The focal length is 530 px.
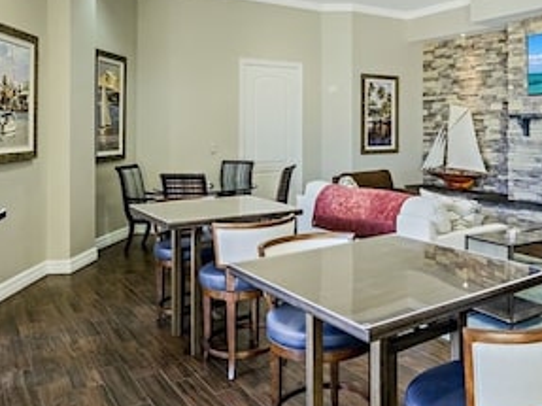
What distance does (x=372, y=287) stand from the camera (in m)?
1.89

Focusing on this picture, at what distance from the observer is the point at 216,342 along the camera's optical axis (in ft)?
12.3

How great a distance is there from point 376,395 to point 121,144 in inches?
222

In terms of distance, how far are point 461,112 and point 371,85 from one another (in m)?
1.48

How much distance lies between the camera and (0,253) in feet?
15.9

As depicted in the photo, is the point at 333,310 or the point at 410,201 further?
the point at 410,201

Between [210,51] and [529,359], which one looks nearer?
[529,359]

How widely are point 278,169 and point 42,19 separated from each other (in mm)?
3656

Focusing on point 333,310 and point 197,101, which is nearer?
point 333,310

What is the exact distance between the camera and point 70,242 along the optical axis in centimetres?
552

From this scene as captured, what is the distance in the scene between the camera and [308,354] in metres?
2.10

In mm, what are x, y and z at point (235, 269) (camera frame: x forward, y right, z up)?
(2269, -124, -256)

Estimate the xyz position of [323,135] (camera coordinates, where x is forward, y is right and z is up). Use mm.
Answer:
(8063, 837, 1053)

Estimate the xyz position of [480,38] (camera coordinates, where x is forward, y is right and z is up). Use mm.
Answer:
(7483, 3217, 2520)

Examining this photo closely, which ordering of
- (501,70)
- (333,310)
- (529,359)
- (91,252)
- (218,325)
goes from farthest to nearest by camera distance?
(501,70)
(91,252)
(218,325)
(333,310)
(529,359)

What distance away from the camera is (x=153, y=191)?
6.88 m

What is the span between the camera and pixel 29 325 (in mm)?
4288

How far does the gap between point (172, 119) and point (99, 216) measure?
148 cm

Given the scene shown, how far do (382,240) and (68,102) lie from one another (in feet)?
12.2

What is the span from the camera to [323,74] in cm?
798

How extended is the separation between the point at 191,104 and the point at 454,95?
406 centimetres

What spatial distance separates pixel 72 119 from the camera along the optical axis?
17.7 ft

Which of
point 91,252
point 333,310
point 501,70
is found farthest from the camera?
point 501,70
